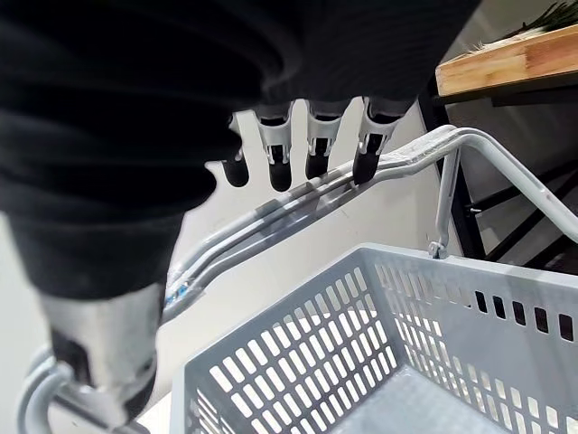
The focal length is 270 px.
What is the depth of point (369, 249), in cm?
35.7
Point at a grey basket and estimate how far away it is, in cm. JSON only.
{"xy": [398, 341], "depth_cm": 38.7}
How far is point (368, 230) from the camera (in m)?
0.734
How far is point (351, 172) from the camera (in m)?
0.167
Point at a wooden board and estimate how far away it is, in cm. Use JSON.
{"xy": [545, 54], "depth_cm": 44.2}
